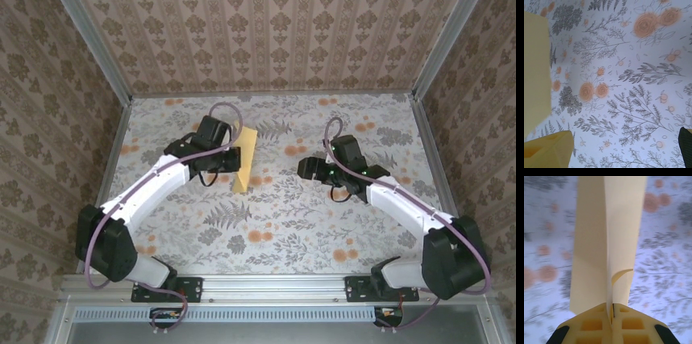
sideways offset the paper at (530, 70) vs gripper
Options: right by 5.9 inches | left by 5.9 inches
left by 5.9 inches
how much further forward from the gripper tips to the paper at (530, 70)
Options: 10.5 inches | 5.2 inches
5.2 inches
